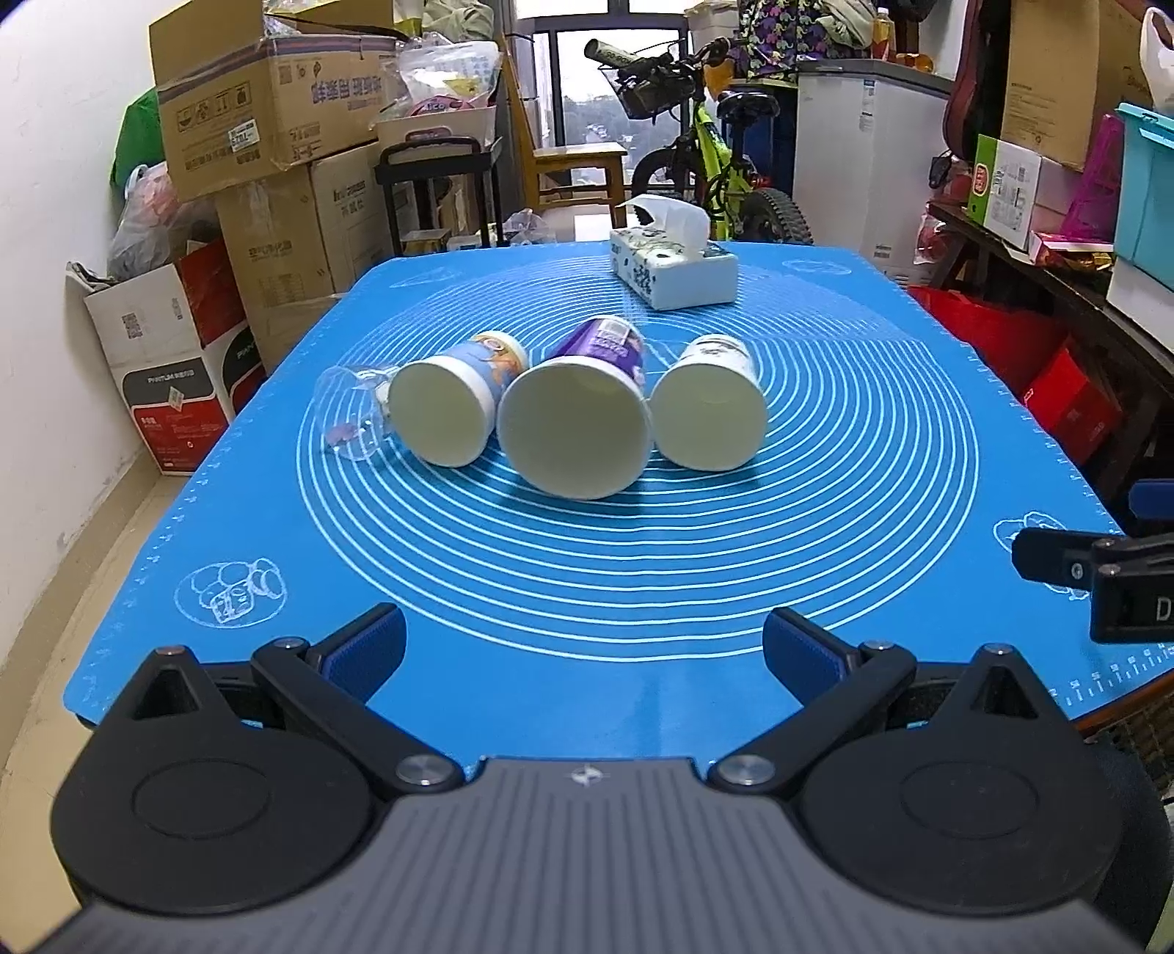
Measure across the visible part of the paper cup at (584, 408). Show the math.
True size ~ 7.5 cm
Edge pixels: (499, 416), (646, 403)
Size in the image = sqrt((646 - 499)**2 + (416 - 403)**2) = 148 px
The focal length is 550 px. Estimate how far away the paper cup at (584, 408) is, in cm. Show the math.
Distance = focal length * true size / size in the image = 550 * 7.5 / 148 = 27.9 cm
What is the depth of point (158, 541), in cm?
28.3
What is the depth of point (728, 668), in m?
0.217
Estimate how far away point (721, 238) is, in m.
1.112
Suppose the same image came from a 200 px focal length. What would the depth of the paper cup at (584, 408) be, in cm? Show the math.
Distance = focal length * true size / size in the image = 200 * 7.5 / 148 = 10.1 cm
